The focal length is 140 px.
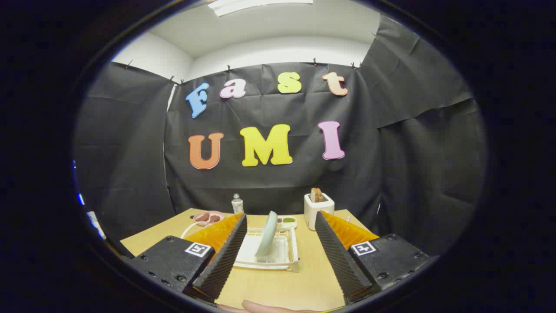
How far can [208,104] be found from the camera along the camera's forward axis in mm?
936

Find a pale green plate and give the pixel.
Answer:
(267,234)

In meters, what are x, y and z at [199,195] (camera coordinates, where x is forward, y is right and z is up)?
(0.917, -0.640, -0.316)

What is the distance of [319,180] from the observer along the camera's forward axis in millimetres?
926

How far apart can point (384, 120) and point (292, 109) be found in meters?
0.693

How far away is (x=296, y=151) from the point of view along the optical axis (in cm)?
93.1

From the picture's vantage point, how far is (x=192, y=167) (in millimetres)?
921

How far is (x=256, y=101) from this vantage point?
0.934 m

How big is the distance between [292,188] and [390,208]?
769 millimetres

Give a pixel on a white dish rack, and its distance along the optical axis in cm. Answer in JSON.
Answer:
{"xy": [284, 256], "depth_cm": 39.4}

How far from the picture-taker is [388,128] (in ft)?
2.458

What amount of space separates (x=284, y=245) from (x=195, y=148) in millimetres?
959

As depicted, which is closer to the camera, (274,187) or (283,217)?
(283,217)

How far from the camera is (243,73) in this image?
36.98 inches

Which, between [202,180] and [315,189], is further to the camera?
[202,180]

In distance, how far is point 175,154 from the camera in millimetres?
920

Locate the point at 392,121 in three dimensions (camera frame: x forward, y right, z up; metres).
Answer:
(0.680, 0.744, 0.295)

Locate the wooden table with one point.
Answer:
(282,287)

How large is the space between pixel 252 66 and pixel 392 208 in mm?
1713

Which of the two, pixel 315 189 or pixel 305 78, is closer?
pixel 315 189

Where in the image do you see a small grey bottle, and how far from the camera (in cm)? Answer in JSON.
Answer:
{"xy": [237, 203], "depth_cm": 67.3}
